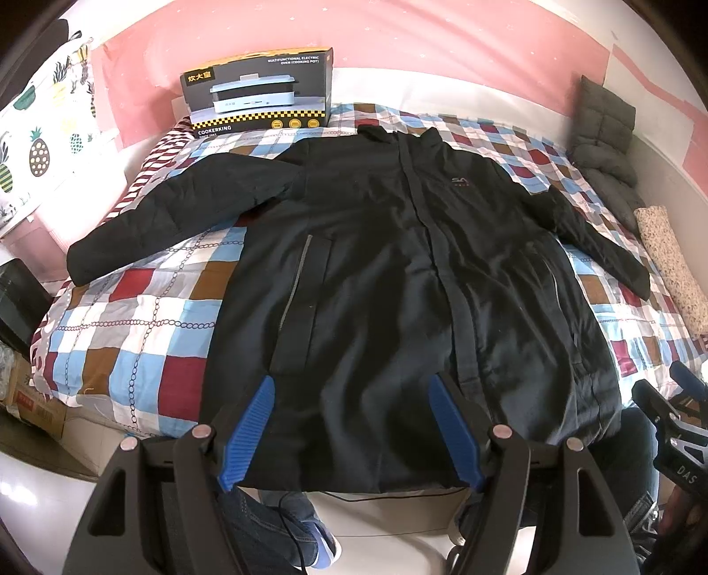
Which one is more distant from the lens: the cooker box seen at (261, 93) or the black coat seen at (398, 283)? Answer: The cooker box.
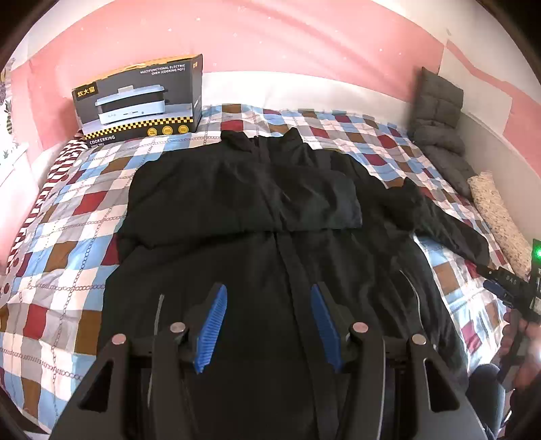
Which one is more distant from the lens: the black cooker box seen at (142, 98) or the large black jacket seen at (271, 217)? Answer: The black cooker box.
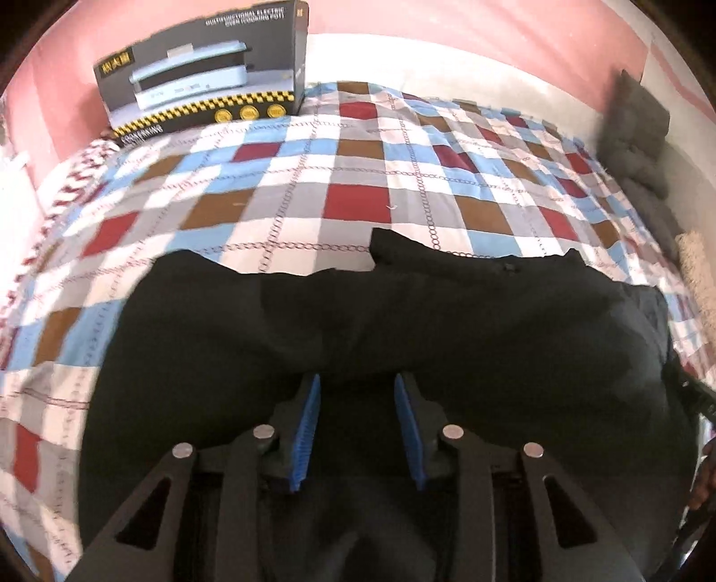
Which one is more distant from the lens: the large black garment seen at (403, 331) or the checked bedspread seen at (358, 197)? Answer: The checked bedspread.
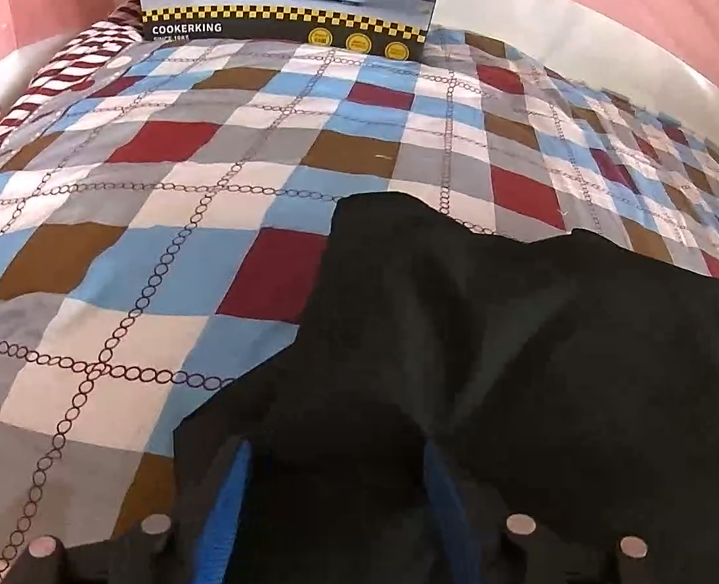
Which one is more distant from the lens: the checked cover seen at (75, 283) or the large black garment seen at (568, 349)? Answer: The checked cover.
